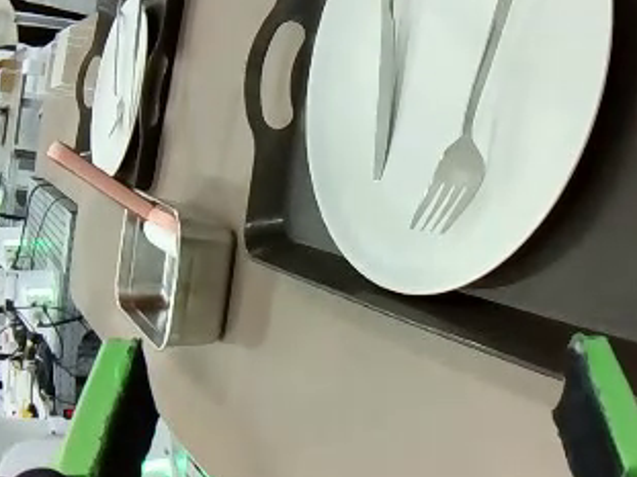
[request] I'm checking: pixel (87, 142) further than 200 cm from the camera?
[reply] nope
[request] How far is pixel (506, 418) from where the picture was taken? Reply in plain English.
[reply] The distance from the camera to pixel (506, 418) is 36.0 cm.
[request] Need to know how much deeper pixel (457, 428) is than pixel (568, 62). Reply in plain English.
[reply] The depth of pixel (457, 428) exceeds that of pixel (568, 62) by 7.9 cm.
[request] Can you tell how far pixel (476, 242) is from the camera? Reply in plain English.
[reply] In camera coordinates, pixel (476, 242) has a depth of 35.5 cm.
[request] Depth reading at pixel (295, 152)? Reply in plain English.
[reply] From where the picture was taken, pixel (295, 152) is about 56.0 cm away.
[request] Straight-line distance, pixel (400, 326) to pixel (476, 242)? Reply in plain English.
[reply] In the real scene, pixel (400, 326) and pixel (476, 242) are separated by 10.3 cm, point to point.
